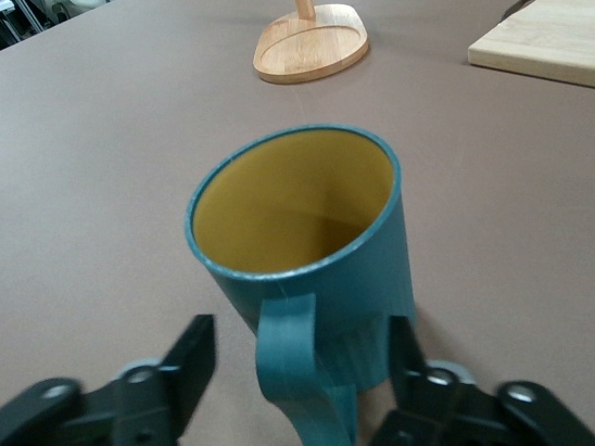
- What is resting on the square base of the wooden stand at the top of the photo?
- The stand's base is rounded rather than square, and a wooden post rises from it.
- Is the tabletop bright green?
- No, the tabletop is a plain greyish brown.
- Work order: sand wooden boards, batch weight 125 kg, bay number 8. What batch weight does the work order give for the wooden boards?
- The work order gives a batch weight of 125 kg.
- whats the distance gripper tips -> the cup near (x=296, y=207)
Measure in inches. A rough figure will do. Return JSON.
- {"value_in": 3}
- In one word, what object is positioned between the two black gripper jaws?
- Mug
